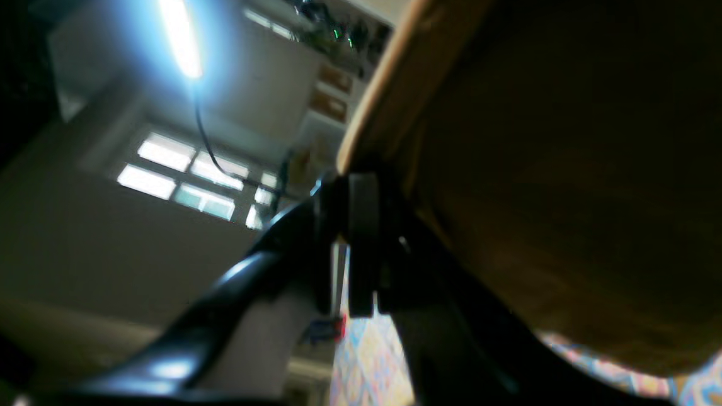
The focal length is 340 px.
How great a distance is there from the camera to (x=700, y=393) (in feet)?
0.84

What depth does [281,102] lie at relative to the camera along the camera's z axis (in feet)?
9.12

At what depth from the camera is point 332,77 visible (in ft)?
9.62

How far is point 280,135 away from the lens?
2.75 metres

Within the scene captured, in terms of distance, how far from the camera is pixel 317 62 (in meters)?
2.91
